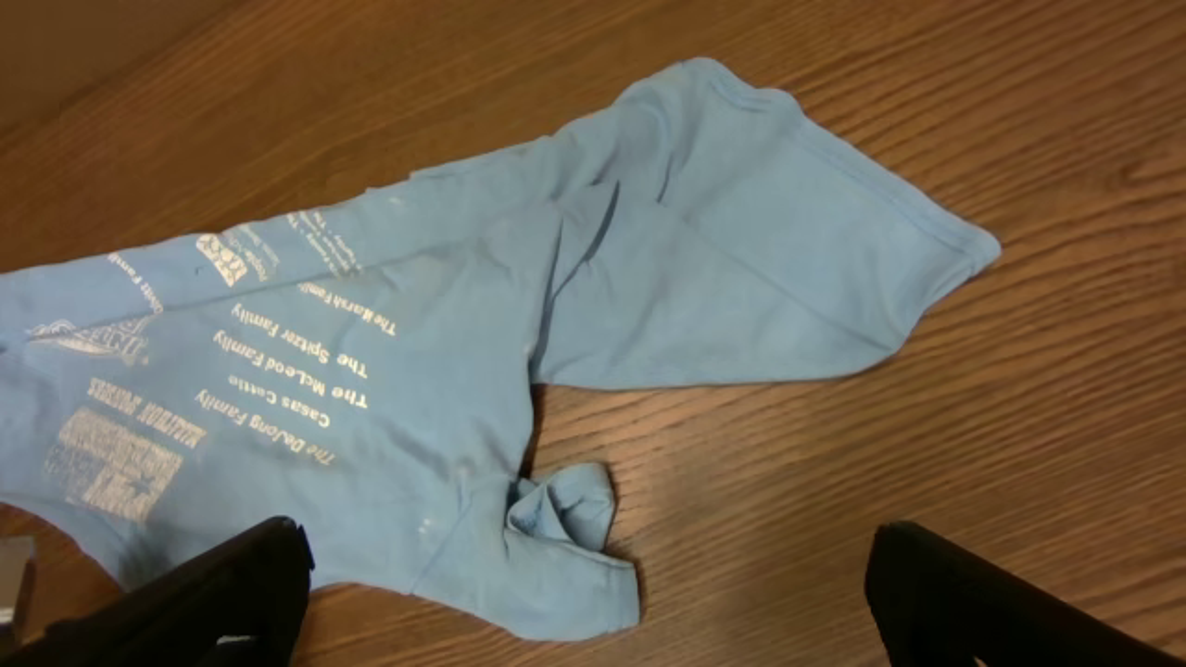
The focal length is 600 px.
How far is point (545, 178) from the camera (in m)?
0.36
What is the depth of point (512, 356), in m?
0.34
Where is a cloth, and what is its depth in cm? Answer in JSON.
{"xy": [278, 367], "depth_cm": 37.4}
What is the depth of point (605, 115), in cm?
35.8
